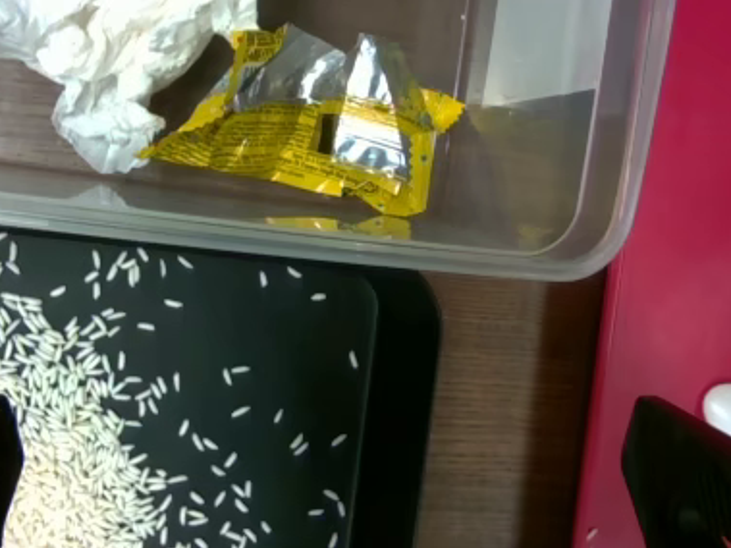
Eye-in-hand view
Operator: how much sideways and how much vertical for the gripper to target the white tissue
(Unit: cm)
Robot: 6.7 to the left / 3.6 up
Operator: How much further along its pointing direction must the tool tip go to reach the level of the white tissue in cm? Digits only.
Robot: 12.6
